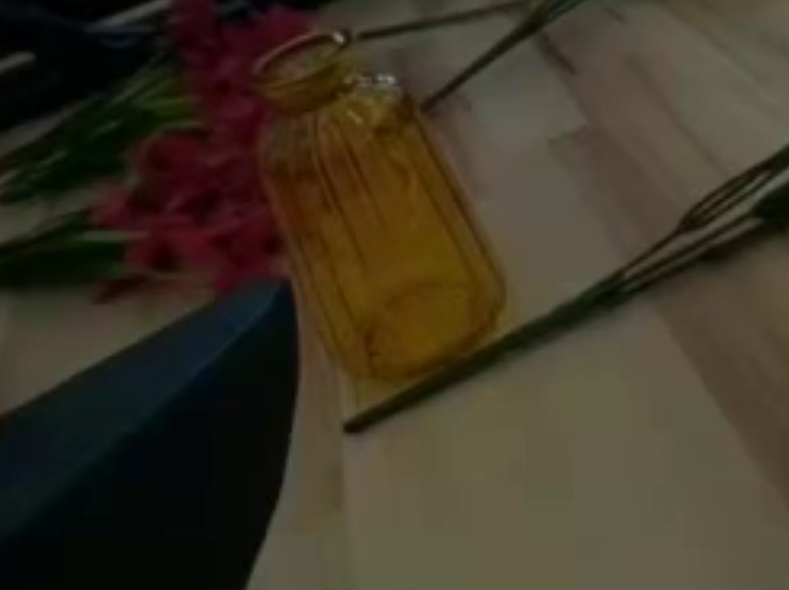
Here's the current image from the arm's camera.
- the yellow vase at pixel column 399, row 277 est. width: 55mm
